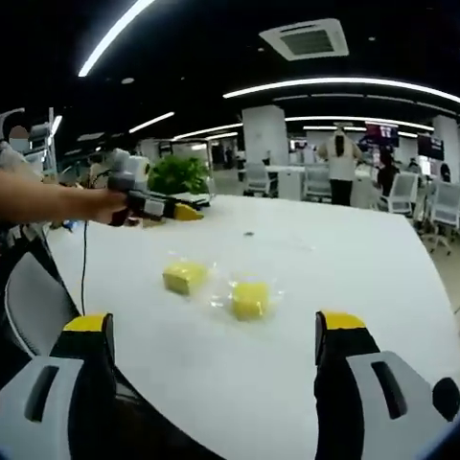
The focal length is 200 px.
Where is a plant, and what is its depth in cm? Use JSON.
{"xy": [174, 174], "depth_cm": 92.7}
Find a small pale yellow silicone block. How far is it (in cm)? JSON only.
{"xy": [183, 277], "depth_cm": 44.0}
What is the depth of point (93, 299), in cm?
43.1
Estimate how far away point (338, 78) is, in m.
2.360
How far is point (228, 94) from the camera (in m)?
3.714
